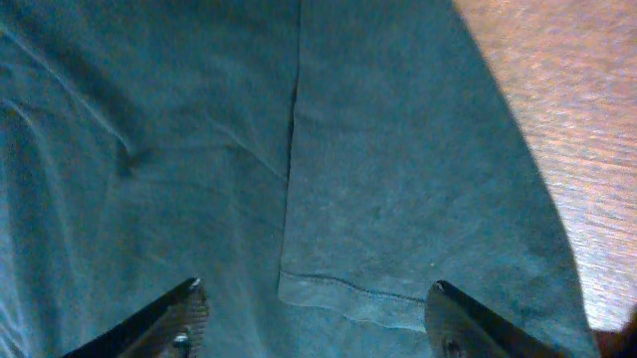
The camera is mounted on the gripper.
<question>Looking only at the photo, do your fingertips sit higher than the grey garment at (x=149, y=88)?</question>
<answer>no</answer>
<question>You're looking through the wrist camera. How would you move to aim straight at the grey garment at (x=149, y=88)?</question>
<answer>left: 10.4 centimeters, then up: 3.9 centimeters</answer>
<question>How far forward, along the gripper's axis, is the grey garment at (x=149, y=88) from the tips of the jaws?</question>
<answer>13.2 centimeters</answer>
